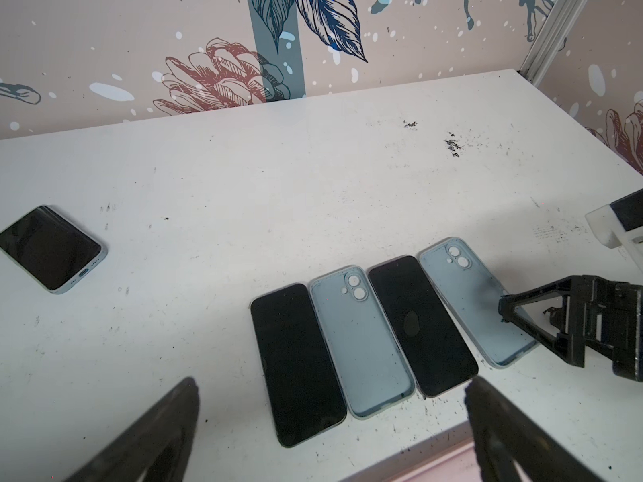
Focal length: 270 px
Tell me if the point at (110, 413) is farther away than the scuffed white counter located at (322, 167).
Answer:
no
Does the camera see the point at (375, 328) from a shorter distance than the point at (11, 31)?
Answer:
yes
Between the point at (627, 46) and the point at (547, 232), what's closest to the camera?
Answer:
the point at (547, 232)
